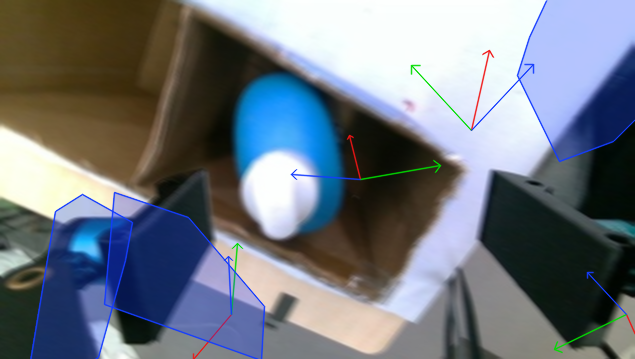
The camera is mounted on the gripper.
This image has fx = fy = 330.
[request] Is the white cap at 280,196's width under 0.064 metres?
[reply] Yes.
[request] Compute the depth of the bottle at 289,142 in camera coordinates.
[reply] ~0.15 metres.
